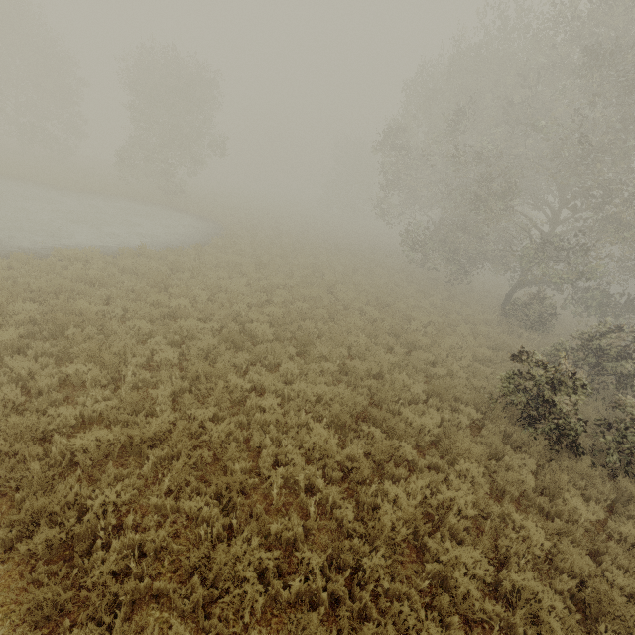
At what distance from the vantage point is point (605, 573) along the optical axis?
5.16m

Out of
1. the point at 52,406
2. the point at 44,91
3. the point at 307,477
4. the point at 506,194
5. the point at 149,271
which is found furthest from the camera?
the point at 44,91

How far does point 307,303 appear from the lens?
45.4 ft

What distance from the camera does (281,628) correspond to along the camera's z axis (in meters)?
3.85

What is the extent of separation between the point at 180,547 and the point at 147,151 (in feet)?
101

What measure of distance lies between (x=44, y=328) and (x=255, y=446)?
594 centimetres

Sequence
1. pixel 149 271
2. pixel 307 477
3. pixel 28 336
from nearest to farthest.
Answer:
pixel 307 477 → pixel 28 336 → pixel 149 271

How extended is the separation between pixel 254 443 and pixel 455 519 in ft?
12.3

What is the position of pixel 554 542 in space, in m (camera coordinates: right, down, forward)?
(4.27, 4.05, 5.72)

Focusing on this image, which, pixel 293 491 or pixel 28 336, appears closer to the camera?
pixel 293 491

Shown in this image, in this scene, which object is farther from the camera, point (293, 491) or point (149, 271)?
point (149, 271)

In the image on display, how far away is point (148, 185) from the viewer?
109ft

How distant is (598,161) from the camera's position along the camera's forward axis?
13.9 m

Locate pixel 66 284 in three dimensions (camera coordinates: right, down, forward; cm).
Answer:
(-718, -95, 910)

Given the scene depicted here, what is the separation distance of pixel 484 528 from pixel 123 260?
13.4 meters

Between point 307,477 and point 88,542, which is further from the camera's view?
point 307,477

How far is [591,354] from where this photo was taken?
37.4ft

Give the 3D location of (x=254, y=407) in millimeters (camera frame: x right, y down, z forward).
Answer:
(-1355, 1931, 6828)

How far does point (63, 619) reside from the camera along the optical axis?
346cm

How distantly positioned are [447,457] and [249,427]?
427 centimetres

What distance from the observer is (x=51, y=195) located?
20.8 meters
